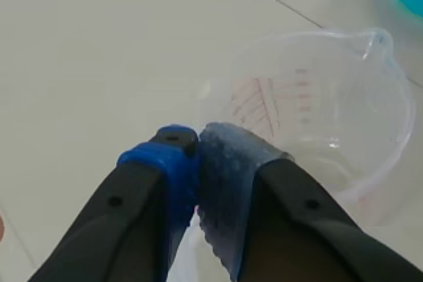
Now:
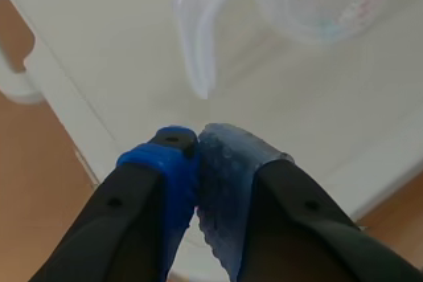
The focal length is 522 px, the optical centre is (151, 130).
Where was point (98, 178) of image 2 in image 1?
out of view
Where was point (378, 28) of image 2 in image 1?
[374, 231]
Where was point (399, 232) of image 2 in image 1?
out of view
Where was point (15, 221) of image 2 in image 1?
out of view
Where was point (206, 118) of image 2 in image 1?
out of view
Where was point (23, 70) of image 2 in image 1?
out of view
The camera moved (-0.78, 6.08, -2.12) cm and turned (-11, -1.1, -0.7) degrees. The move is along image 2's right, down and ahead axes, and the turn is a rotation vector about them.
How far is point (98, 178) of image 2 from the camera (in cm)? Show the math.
Same point in image 1: out of view, so can't triangulate
Estimated depth ≈ 30.9 cm
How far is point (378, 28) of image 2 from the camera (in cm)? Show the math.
Same point in image 1: (374, 231)
Lens distortion: small
Corrected for the turn = (374, 231) rotated by (11, 1.1, 0.7) degrees = (381, 133)
Shift in y = 133 − 28 = 105 px
Pixels from centre = 133 − 130 = 3 px
Depth = (focal length × move down − pixels from centre × move ahead) / shift = (522 × 6.08 − 3 × (-2.12)) / 105 = (3173.76 − (-6.36)) / 105 = 3180.12 / 105 = 30.3 cm
